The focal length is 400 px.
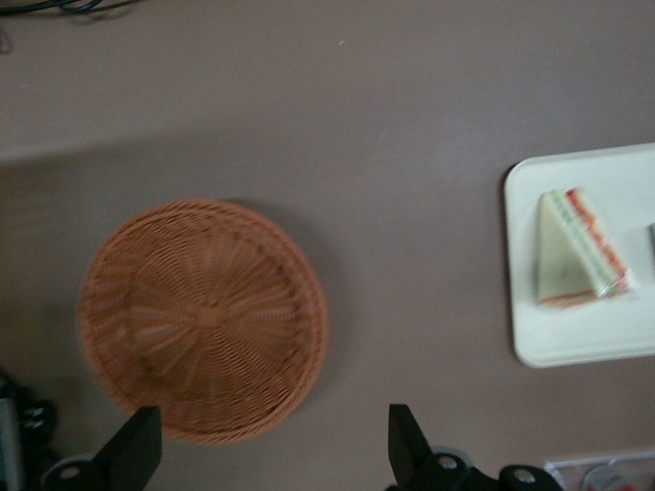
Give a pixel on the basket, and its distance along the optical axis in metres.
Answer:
(205, 317), 0.499 metres

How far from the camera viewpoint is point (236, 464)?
52.8cm

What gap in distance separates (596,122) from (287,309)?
446 mm

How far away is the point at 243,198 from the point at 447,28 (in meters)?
0.33

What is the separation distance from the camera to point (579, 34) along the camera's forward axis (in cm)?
47.8

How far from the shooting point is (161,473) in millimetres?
529

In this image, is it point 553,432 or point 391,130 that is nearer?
point 391,130

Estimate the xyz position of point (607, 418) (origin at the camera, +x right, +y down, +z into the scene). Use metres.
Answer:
(0.366, 0.222, 0.521)

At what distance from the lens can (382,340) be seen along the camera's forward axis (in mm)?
512

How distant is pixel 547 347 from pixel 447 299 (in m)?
0.14

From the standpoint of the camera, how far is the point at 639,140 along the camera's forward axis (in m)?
0.49

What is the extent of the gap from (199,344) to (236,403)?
0.288ft

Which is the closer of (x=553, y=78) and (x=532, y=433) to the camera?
(x=553, y=78)

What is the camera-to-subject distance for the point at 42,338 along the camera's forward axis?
1.685 feet

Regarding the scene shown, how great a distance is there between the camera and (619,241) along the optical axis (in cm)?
49.9

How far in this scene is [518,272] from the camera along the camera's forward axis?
50.2 centimetres

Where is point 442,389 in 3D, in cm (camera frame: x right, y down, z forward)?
(14.7, 18.1, 51.8)

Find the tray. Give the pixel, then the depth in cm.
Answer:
(573, 343), 51.0 cm

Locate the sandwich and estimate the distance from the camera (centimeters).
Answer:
(575, 251), 47.0 centimeters
